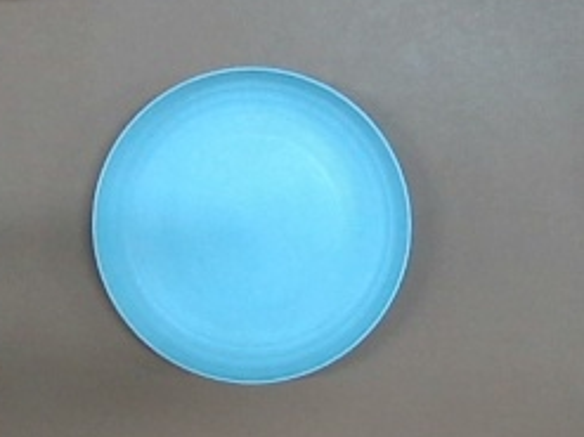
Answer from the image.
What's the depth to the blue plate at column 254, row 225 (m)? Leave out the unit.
0.593
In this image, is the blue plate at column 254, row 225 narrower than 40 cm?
Yes.
